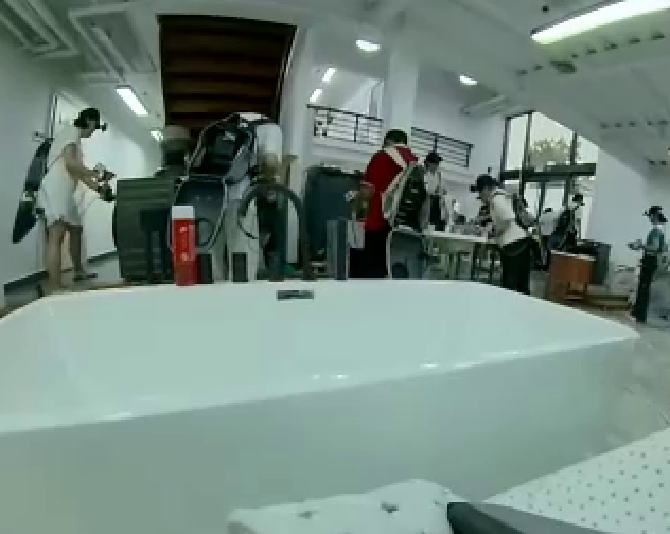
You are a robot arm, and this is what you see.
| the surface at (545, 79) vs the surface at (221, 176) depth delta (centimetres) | 138 |
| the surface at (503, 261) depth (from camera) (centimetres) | 327 |
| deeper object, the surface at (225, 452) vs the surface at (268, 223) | surface at (268, 223) |
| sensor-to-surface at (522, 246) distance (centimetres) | 311 |
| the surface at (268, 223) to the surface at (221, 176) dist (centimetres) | 88 |
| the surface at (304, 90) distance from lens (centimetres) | 317 |
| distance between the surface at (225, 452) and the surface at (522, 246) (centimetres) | 354 |
